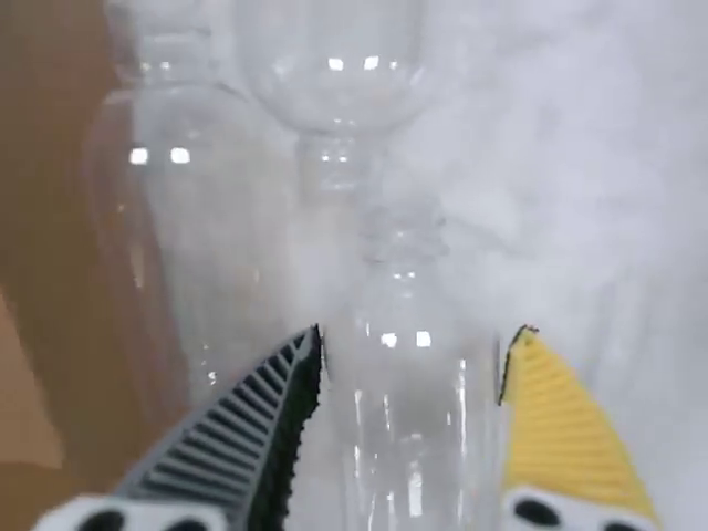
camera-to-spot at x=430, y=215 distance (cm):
14.9
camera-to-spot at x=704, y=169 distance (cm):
13.4
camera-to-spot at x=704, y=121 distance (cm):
13.0
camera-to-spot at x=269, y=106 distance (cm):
14.6
